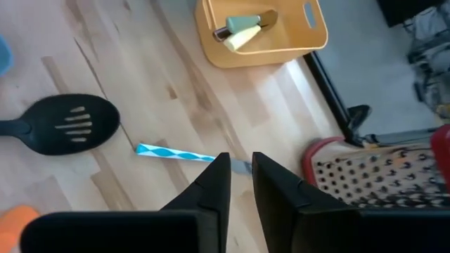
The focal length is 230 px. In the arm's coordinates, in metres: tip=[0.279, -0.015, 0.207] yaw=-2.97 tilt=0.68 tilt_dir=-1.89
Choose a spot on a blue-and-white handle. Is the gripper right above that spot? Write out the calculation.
Blue-and-white handle: pixel (149, 150)
Spot straight below the gripper: (173, 172)
Gap right in the picture ≈ -0.034 m
Gap up in the picture ≈ 0.027 m
Picture right, in the arm's axes = (cos(yaw), sin(yaw)) = (cos(-2.97), sin(-2.97)) = (-0.985, -0.171)
Picture up, in the arm's axes = (-sin(yaw), cos(yaw)) = (0.171, -0.985)
Move = gap right * picture right + gap up * picture up = -0.034 * (-0.985, -0.171) + 0.027 * (0.171, -0.985) = (0.038, -0.021) m
Goal = tip + move = (0.279, -0.015) + (0.038, -0.021) = (0.317, -0.036) m
Length of the move = sqrt(0.038^2 + (-0.021)^2) = 0.043 m
Lined up (within 0.02 m)? 0.043 >= 0.02, so no
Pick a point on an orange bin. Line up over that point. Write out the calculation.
Orange bin: pixel (297, 36)
Spot straight below the gripper: (173, 172)
Gap right in the picture ≈ 0.208 m
Gap up in the picture ≈ 0.245 m
Picture right, in the arm's axes = (cos(yaw), sin(yaw)) = (cos(-2.97), sin(-2.97)) = (-0.985, -0.171)
Picture up, in the arm's axes = (-sin(yaw), cos(yaw)) = (0.171, -0.985)
Move = gap right * picture right + gap up * picture up = 0.208 * (-0.985, -0.171) + 0.245 * (0.171, -0.985) = (-0.163, -0.277) m
Goal = tip + move = (0.279, -0.015) + (-0.163, -0.277) = (0.116, -0.292) m
Length of the move = sqrt((-0.163)^2 + (-0.277)^2) = 0.321 m
Lined up before moving (within 0.02 m)? 0.321 >= 0.02, so no
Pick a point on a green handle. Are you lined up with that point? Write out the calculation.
Green handle: pixel (241, 23)
Spot straight below the gripper: (173, 172)
Gap right in the picture ≈ 0.063 m
Gap up in the picture ≈ 0.186 m
Picture right, in the arm's axes = (cos(yaw), sin(yaw)) = (cos(-2.97), sin(-2.97)) = (-0.985, -0.171)
Picture up, in the arm's axes = (-sin(yaw), cos(yaw)) = (0.171, -0.985)
Move = gap right * picture right + gap up * picture up = 0.063 * (-0.985, -0.171) + 0.186 * (0.171, -0.985) = (-0.030, -0.194) m
Goal = tip + move = (0.279, -0.015) + (-0.030, -0.194) = (0.249, -0.209) m
Length of the move = sqrt((-0.030)^2 + (-0.194)^2) = 0.196 m
Lined up (within 0.02 m)? 0.196 >= 0.02, so no
